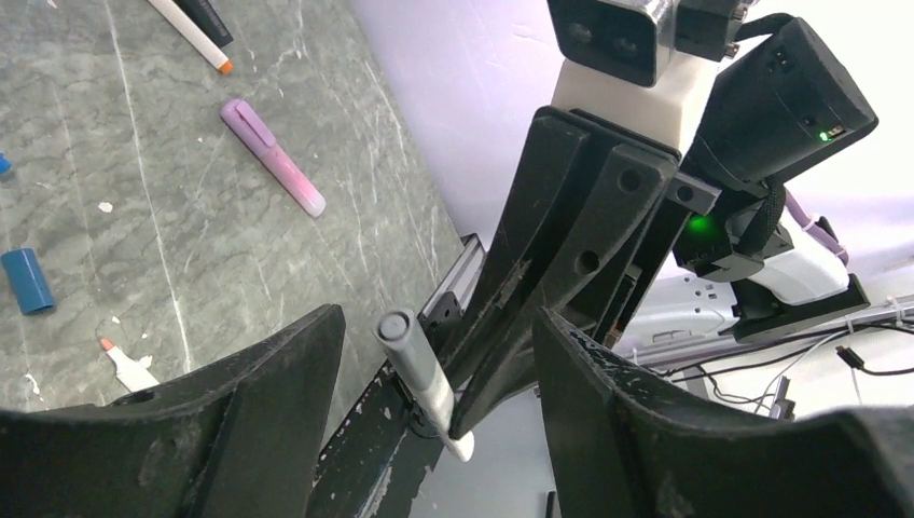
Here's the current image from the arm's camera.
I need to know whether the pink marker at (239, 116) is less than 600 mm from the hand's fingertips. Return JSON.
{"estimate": true}
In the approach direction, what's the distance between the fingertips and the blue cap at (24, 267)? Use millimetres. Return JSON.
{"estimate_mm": 56}
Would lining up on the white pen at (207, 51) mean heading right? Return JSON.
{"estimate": false}
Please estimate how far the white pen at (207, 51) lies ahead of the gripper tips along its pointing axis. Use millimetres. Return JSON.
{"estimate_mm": 287}
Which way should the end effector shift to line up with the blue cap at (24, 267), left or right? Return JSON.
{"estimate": "left"}
